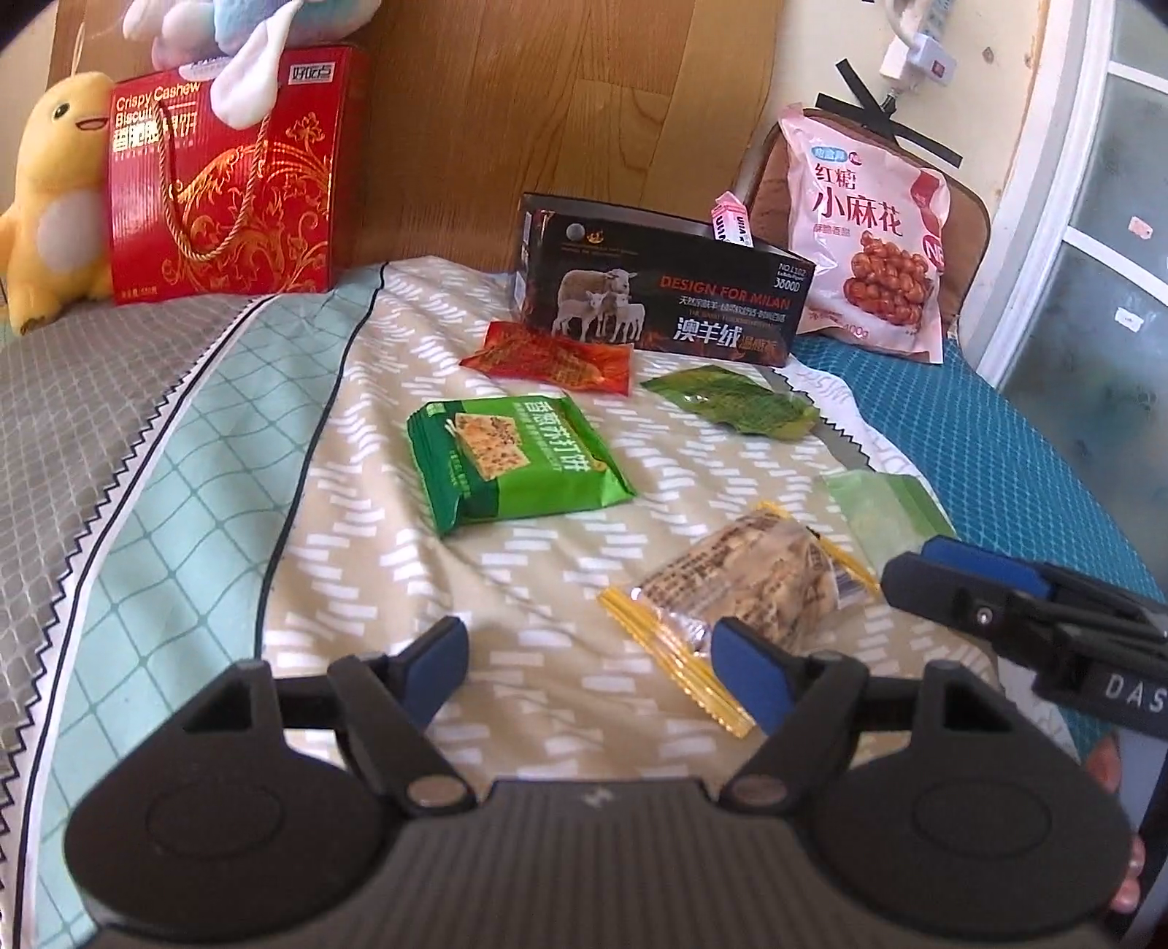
(1) In standard image coordinates, is the x value of the large pink snack bag at pixel (x=869, y=234) greater than half the image width?
Solution: Yes
(2) Which way would a fan aimed from the dark green packet at pixel (x=734, y=401) at the green cracker pack push the air, right or left as seen by the camera?
Solution: Left
(3) To help someone find the dark green packet at pixel (x=734, y=401), should I tell them to look right of the green cracker pack in the image?
Solution: Yes
(4) Should a centred tool travel away from or towards the right side of the frame to grab the large pink snack bag at pixel (x=869, y=234)?
Solution: Towards
(5) Making a collage where they overlap and the real depth order is kept, which of the dark green packet at pixel (x=734, y=401) or the green cracker pack goes in front?
Solution: The green cracker pack
